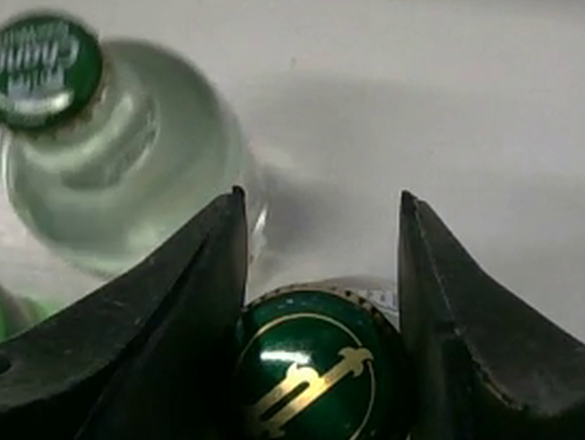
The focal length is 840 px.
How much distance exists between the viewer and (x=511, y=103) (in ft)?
1.102

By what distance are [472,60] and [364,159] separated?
6.2 centimetres

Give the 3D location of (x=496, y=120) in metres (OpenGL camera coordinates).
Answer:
(0.083, 0.040, -0.335)

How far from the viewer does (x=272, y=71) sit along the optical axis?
1.142 ft

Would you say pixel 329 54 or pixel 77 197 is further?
pixel 329 54

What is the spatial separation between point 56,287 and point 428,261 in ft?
0.821

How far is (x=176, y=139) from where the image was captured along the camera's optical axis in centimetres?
21.3

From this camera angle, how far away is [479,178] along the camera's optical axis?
1.087 feet

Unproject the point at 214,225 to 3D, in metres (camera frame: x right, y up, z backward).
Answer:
(-0.011, -0.001, -0.124)

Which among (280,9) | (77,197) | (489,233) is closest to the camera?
(77,197)

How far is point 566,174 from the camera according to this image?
1.076 ft

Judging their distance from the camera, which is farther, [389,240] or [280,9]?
[280,9]

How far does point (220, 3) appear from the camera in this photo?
1.170 ft

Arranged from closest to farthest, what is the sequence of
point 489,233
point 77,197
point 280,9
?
point 77,197 < point 489,233 < point 280,9

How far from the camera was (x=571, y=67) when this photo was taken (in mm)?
336

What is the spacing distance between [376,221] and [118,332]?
0.808 feet

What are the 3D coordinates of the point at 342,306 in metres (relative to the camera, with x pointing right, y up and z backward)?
(0.006, -0.009, -0.096)

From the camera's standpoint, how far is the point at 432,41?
13.57 inches

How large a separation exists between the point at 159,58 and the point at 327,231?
0.371 feet

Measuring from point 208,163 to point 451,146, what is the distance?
5.50 inches

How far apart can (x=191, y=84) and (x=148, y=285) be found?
0.135 m

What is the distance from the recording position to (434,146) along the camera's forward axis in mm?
335
